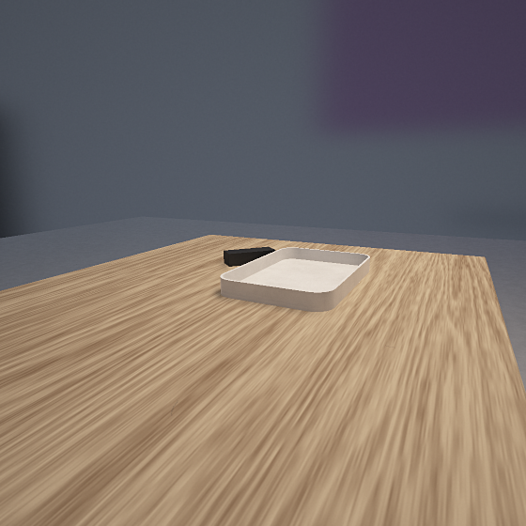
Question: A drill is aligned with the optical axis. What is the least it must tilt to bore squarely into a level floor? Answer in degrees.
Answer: 76°

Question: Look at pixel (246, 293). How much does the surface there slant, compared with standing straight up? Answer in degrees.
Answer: 0°

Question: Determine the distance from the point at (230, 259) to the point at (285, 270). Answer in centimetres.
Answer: 8.9 cm

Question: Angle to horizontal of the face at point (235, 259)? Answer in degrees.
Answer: 90°

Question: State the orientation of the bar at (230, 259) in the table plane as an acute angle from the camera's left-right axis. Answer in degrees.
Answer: 22°

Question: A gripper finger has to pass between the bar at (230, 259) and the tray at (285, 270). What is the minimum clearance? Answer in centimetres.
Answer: 0.6 cm

